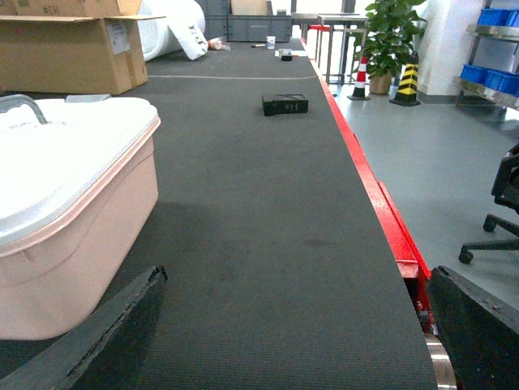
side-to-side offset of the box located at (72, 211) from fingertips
left: 167 mm
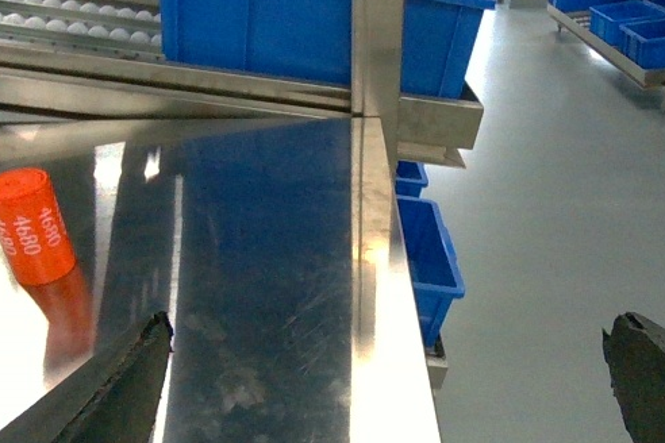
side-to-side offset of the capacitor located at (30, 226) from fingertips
left: 243 mm
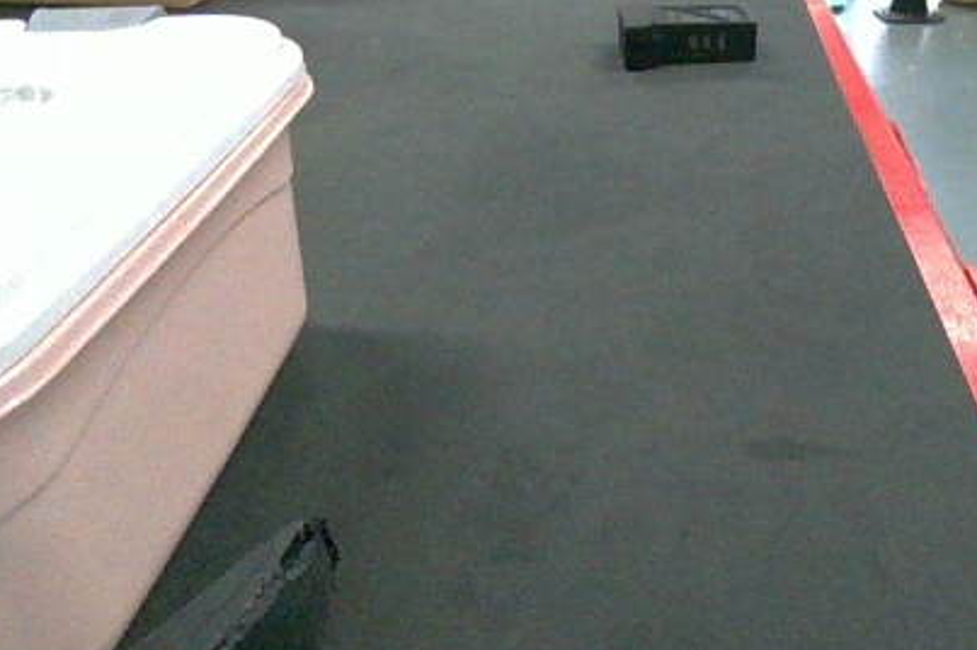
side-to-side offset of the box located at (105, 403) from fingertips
left: 181 mm
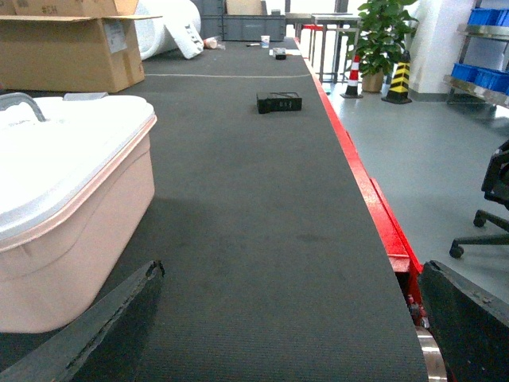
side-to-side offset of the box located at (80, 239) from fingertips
left: 182 mm
